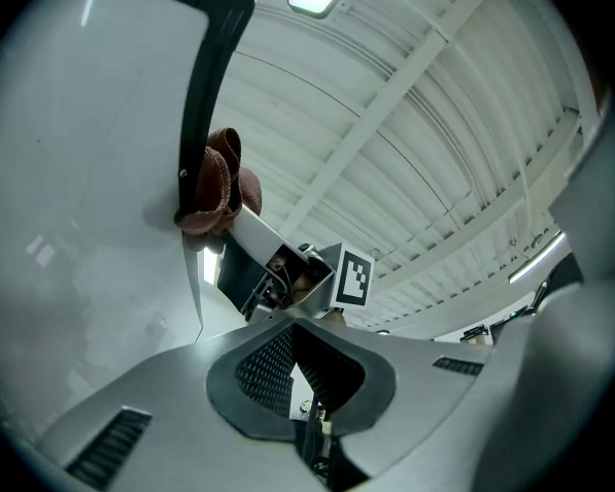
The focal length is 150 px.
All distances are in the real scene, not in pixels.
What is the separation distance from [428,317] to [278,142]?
3544mm

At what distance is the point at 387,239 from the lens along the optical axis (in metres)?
1.54

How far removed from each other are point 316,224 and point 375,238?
629 millimetres

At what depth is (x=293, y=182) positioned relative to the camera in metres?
1.27

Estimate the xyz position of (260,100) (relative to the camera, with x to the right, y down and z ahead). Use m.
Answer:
(-0.322, -1.035, 0.821)

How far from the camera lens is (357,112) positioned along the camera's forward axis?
2.672ft

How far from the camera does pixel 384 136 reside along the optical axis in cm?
89.3

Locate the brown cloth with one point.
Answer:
(217, 183)

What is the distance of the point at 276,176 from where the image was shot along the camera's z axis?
1254 mm

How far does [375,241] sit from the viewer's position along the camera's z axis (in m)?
1.59

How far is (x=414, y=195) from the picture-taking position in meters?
1.15

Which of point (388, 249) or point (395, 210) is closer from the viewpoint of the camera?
point (395, 210)

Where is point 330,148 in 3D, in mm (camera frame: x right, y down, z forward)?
(175, -714, 1020)

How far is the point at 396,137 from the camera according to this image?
88.0 centimetres

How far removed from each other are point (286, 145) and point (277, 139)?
86mm

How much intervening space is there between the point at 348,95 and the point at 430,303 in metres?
3.23

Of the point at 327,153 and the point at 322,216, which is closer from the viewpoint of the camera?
the point at 327,153

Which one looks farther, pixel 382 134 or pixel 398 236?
pixel 398 236
